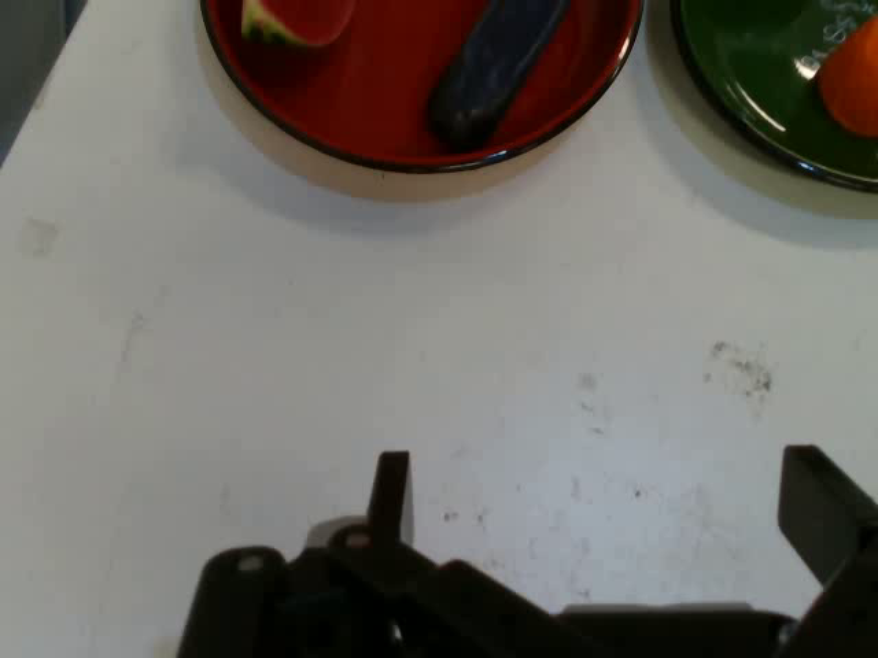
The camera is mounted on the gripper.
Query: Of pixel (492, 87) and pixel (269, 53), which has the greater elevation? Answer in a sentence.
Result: It's pixel (492, 87).
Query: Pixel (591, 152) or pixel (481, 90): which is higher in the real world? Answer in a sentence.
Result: Pixel (481, 90) is higher.
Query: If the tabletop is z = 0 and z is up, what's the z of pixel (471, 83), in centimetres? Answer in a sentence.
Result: Its height is 4.4cm.
